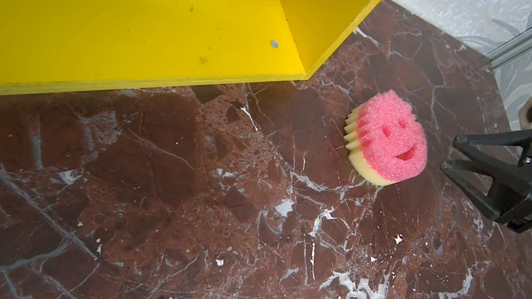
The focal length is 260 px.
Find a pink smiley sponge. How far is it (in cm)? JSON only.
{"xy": [390, 147], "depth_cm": 28.8}
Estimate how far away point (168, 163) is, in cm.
21.3
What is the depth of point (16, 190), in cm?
16.6
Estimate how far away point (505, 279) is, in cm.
39.0
